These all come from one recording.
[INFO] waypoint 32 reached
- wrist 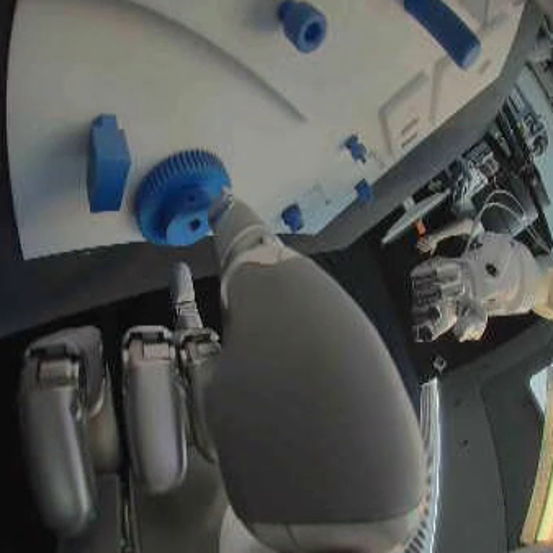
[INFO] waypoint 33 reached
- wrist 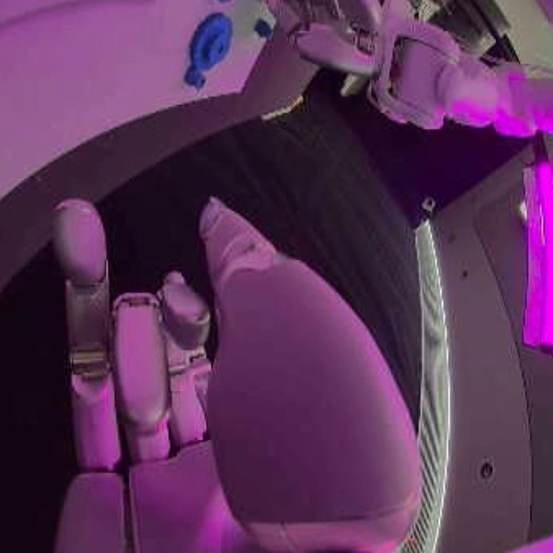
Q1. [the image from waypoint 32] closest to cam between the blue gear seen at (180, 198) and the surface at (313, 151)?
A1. The blue gear seen at (180, 198)

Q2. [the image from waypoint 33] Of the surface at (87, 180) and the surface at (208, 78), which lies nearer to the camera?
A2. The surface at (87, 180)

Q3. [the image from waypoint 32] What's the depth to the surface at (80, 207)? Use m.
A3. 0.082 m

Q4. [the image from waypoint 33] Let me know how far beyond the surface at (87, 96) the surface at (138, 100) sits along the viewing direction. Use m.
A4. 0.061 m

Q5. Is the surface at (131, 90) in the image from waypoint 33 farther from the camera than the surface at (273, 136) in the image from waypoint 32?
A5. Yes

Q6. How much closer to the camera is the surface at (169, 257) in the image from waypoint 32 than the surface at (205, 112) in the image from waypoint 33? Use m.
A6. 0.134 m

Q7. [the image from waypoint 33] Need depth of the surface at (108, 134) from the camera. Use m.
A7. 0.177 m

